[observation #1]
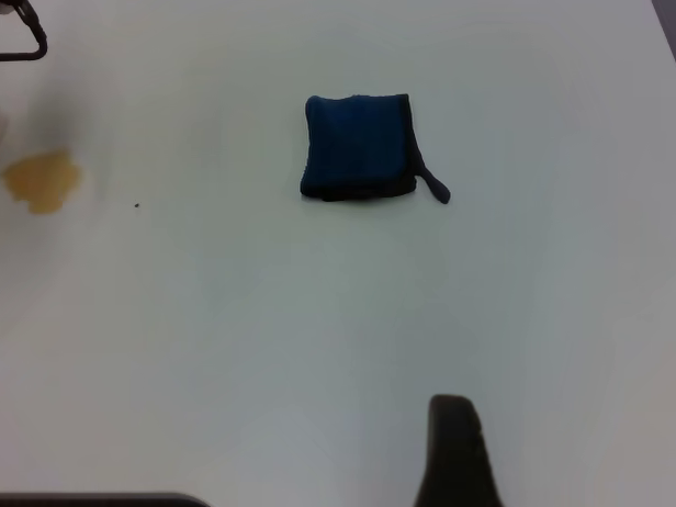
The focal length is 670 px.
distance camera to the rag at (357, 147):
59.9 centimeters
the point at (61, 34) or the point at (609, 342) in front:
the point at (609, 342)
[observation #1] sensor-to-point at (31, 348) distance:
51.4 centimeters
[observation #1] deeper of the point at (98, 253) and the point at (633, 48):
the point at (633, 48)
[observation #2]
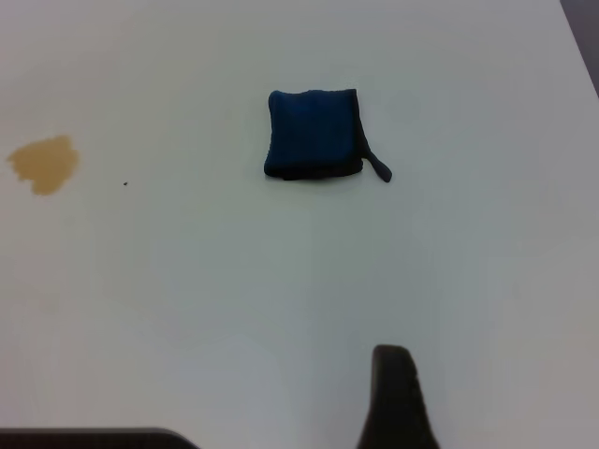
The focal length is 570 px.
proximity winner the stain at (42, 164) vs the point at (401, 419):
the point at (401, 419)
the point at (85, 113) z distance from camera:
63.9 centimeters
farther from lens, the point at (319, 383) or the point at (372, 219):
the point at (372, 219)
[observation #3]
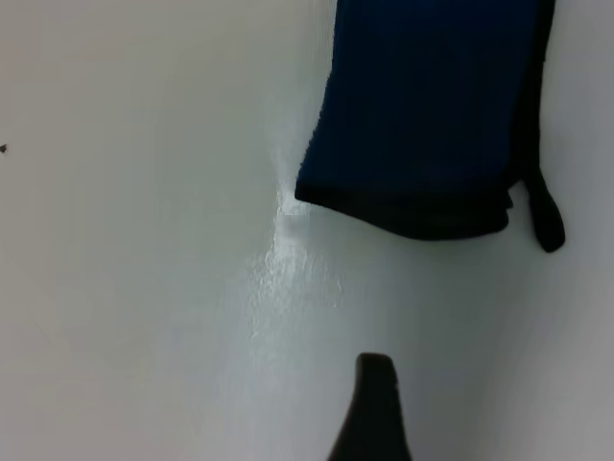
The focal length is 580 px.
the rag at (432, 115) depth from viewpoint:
27.3 centimeters
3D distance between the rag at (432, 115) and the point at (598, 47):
8.8 centimeters
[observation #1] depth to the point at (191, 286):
54.1 centimeters
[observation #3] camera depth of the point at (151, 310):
29.8 centimeters
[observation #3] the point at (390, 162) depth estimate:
27.4 centimeters
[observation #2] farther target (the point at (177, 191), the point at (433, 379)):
the point at (177, 191)
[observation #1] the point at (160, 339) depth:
51.6 centimeters
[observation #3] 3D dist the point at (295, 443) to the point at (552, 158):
19.3 centimeters
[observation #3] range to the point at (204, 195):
29.1 centimeters
